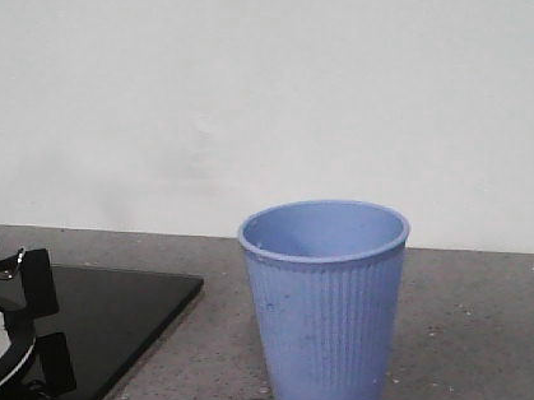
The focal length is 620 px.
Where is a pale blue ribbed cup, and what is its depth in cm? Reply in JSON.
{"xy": [329, 302], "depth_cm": 27.5}
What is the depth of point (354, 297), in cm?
27.5
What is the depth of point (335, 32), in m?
0.491
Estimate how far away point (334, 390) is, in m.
0.302
